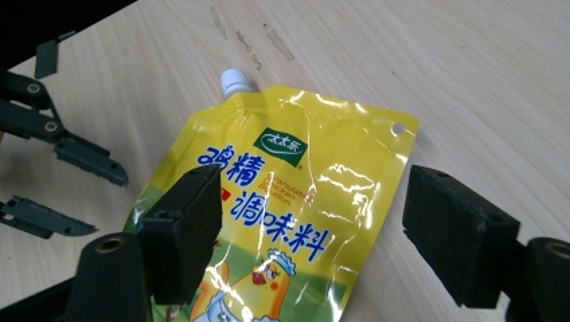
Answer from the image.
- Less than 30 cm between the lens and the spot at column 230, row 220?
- Yes.
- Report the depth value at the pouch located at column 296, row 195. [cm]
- ~17.8 cm.
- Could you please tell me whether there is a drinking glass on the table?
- No, there isn't.
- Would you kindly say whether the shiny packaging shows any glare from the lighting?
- Yes, bright white reflections.
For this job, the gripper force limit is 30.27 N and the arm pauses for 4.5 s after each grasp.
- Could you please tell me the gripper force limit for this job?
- The gripper force limit is 30.27 N.
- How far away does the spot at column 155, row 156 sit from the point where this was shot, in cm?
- ~22.6 cm.
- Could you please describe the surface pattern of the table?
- The table has a pale, wood-grain pattern with fine streaks.
